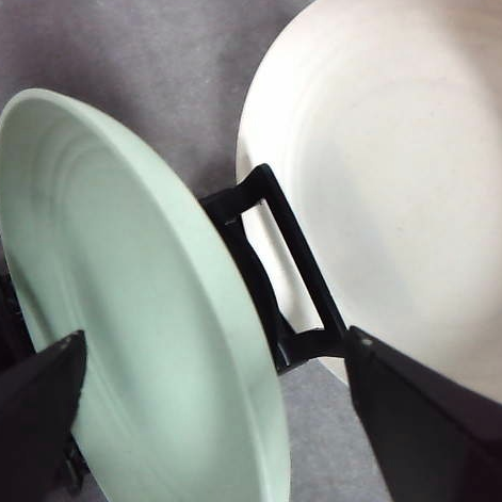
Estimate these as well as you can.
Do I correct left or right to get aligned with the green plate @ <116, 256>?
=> My answer: left.
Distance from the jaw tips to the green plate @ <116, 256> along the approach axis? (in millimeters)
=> Around 68 millimeters forward.
